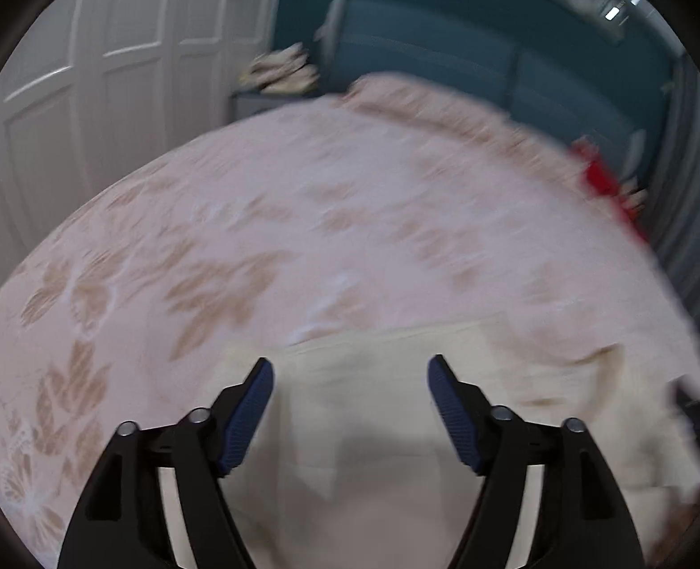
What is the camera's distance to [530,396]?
0.182 meters

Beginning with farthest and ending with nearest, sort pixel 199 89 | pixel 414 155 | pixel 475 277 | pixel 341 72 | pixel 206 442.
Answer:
pixel 341 72
pixel 199 89
pixel 414 155
pixel 475 277
pixel 206 442

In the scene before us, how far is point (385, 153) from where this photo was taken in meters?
0.531

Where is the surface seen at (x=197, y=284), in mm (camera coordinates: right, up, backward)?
(-122, 0, -196)

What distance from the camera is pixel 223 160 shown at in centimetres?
36.6

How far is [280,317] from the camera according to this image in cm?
19.5

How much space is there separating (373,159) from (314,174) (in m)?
0.162

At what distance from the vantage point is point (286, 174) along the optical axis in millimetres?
361

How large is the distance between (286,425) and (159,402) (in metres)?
0.082

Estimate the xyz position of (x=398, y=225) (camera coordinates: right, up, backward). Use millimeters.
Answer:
(57, 71, -320)

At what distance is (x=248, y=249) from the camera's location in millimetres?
237

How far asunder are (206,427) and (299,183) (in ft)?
1.101

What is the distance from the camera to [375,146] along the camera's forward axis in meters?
0.548

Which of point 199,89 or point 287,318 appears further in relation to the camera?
point 199,89

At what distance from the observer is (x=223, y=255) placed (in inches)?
8.85

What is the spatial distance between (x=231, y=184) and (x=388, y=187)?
22.7 cm

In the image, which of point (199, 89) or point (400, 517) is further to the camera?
point (199, 89)
